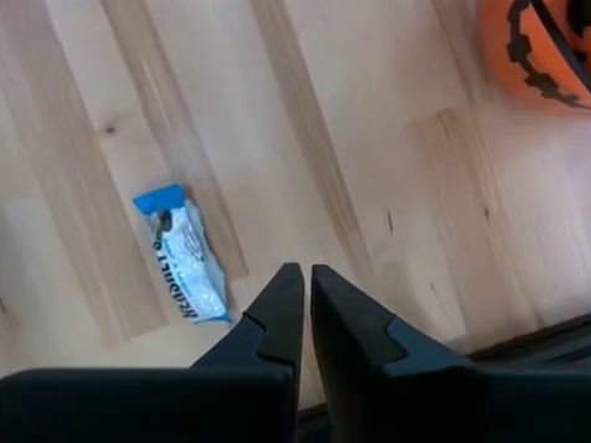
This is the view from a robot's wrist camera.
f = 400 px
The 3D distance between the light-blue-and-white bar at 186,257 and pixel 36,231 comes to 9.7 centimeters.
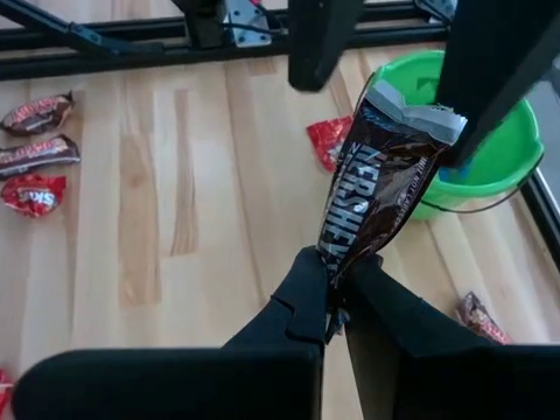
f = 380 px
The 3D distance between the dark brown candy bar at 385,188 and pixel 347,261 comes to 2.1 centimeters.
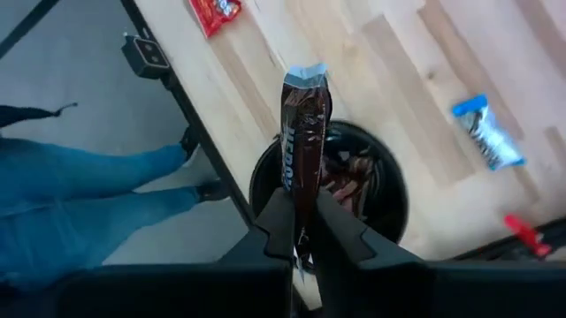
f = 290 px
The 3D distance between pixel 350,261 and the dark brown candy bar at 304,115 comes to 4.2 centimeters.
